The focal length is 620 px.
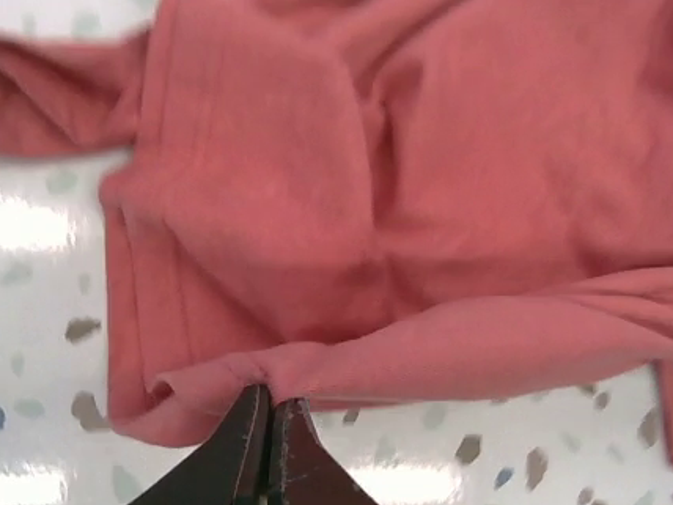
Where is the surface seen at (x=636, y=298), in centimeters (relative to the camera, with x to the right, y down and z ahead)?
(12.7, 2.0, 26.4)

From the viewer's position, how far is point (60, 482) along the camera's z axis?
24.4 centimetres

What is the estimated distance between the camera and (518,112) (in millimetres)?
298

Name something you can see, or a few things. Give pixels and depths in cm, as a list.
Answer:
- red t-shirt (423, 217): 28.3 cm

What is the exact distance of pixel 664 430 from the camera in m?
0.332

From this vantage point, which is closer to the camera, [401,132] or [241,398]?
[241,398]

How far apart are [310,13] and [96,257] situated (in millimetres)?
147

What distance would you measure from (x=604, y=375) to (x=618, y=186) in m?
0.105

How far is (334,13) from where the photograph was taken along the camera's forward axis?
0.963 ft

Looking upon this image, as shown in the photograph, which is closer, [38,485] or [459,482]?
[38,485]

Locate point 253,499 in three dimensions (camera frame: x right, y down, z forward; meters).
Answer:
(-0.011, 0.034, 0.081)

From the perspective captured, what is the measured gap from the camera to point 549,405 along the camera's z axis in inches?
12.36

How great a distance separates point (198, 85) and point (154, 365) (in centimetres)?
11.7

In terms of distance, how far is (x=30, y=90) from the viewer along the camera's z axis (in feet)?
0.789

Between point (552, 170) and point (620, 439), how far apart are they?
14.8 cm

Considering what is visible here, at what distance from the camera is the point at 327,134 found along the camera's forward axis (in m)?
0.253

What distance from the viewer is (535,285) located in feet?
0.977
